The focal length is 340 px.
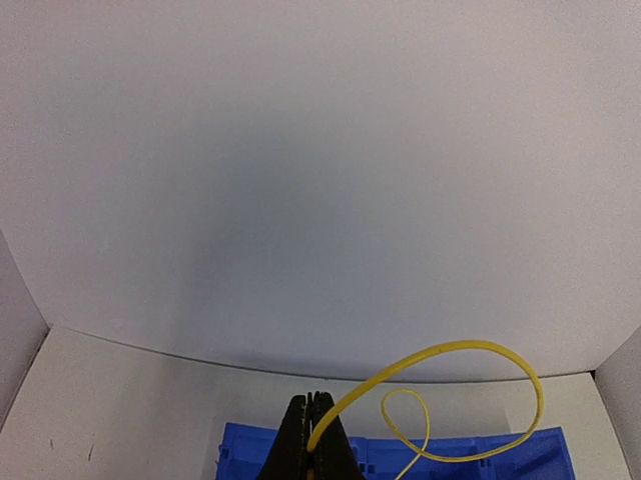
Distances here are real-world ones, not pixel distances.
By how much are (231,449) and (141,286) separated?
0.222 m

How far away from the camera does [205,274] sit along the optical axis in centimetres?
37.2

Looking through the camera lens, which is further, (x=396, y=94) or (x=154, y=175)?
(x=154, y=175)

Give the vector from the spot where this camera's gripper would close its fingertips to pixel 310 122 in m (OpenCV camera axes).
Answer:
(0.001, -0.144, 0.174)

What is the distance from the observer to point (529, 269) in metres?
0.366

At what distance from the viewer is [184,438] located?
0.381 m

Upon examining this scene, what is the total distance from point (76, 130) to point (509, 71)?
15.46 inches

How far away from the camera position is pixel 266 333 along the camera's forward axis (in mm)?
437

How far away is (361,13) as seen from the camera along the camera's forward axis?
212 mm

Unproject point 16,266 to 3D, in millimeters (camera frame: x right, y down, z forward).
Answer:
(-434, 46, 372)

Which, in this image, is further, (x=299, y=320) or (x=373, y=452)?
(x=299, y=320)

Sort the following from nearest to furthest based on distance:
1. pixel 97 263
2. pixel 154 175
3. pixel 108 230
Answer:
pixel 154 175 < pixel 108 230 < pixel 97 263

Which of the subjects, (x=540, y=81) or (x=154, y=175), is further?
(x=154, y=175)

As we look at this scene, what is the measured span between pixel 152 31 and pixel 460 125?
0.265 meters

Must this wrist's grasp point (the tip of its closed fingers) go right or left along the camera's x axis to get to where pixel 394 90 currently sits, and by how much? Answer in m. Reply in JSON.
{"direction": "right", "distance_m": 0.066}

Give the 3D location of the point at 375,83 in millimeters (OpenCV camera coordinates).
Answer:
(50, -118, 246)

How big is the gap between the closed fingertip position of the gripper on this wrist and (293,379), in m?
0.431

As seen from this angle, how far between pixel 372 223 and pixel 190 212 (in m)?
0.177

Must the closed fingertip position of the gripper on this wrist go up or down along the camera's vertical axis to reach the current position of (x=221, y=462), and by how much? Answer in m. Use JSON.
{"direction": "down", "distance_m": 0.174}

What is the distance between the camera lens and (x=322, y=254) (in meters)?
0.352

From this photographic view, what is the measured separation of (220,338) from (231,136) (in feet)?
0.953

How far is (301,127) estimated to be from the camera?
270mm

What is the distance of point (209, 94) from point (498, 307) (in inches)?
16.80

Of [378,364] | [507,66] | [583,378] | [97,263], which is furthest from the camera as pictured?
[583,378]

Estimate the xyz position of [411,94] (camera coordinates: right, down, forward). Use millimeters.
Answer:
(80, -113, 250)

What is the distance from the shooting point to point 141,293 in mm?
396

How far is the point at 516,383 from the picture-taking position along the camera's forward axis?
52.8 cm
